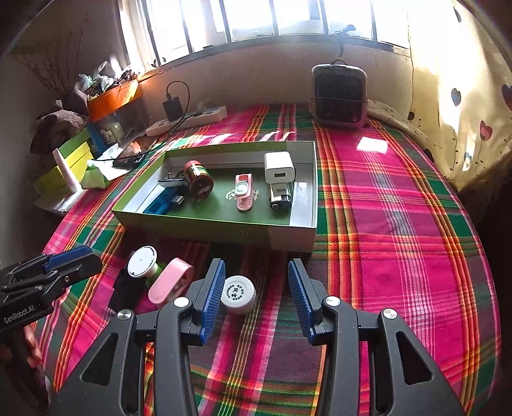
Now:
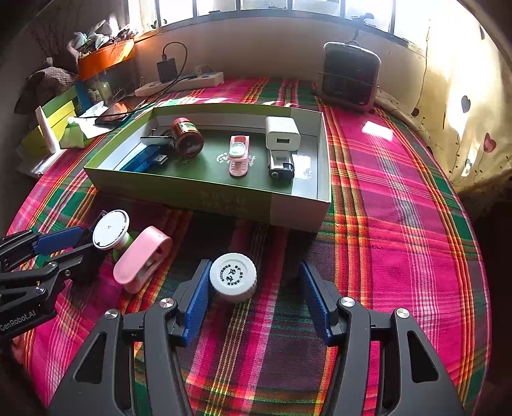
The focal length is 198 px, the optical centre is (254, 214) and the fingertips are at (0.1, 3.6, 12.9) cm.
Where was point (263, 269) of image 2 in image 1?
[266, 286]
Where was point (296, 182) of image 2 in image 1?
[294, 210]
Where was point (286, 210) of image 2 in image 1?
[283, 237]
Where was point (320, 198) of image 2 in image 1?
[312, 224]
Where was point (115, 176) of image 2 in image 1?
[140, 217]
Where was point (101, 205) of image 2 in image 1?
[130, 241]
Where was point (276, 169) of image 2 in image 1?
[276, 201]
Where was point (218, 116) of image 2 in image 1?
[223, 156]
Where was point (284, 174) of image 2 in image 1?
[283, 205]
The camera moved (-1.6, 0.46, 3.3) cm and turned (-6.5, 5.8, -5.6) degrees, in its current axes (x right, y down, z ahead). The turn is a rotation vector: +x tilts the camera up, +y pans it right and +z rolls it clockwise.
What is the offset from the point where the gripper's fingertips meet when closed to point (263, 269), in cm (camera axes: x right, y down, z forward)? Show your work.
In image 1: (266, 286)
Lens distortion: small
With the camera's turn undone = (266, 286) rotated by (6.5, -5.8, 5.6) degrees = (240, 261)
Parallax in x = 240 − 263 = -23 px
Pixels from centre = 240 − 254 = -14 px
Depth = (focal length × move right − pixels from centre × move ahead) ÷ parallax = (198 × (-1.6) − (-14) × 3.3) ÷ (-23) = (-316.8 − (-46.2)) ÷ (-23) = -270.6 ÷ (-23) = 11.8 cm
Right of the camera = (x − centre x) × depth ÷ focal length = (263 − 254) × 11.8 ÷ 198 = 0.5 cm
Down from the camera = (y − centre y) × depth ÷ focal length = (269 − 214) × 11.8 ÷ 198 = 3.3 cm
From the fingertips = (right, down, depth) − fingertips = (0.5, 3.3, 11.8) − (0.1, 3.6, 12.9) = (0.4, -0.3, -1.1) cm
Between the fingers? yes
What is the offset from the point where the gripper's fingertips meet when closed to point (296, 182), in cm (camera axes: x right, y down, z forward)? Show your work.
In image 1: (294, 210)
Lens distortion: small
With the camera's turn undone = (294, 210) rotated by (6.5, -5.8, 5.6) degrees = (275, 191)
Parallax in x = 275 − 296 = -21 px
Pixels from centre = 275 − 254 = 21 px
Depth = (focal length × move right − pixels from centre × move ahead) ÷ parallax = (198 × (-1.6) − 21 × 3.3) ÷ (-21) = (-316.8 − 69.3) ÷ (-21) = -386.1 ÷ (-21) = 18.4 cm
Right of the camera ≈ 4.0 cm
Down from the camera ≈ -3.1 cm
From the fingertips = (right, down, depth) − fingertips = (4.0, -3.1, 18.4) − (0.1, 3.6, 12.9) = (3.9, -6.7, 5.5) cm
Between the fingers? no
